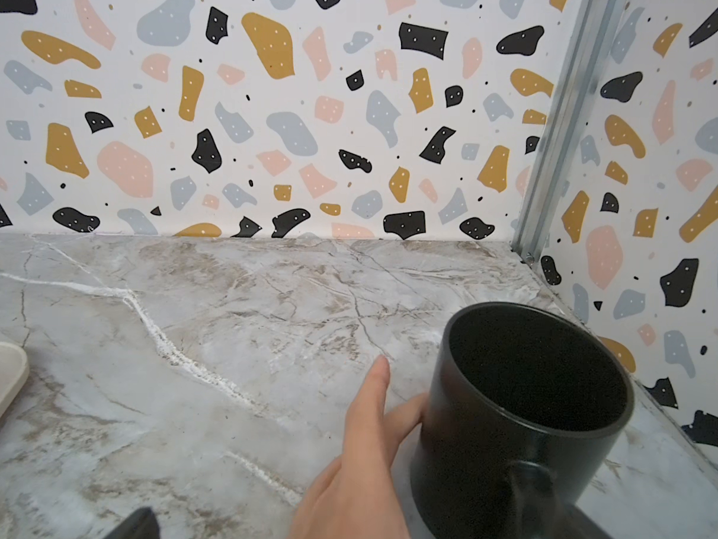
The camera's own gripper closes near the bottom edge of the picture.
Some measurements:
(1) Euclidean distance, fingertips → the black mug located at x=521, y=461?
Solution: 81 millimeters
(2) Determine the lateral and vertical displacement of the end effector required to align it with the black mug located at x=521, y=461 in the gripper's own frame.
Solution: 60 millimeters right / 28 millimeters down
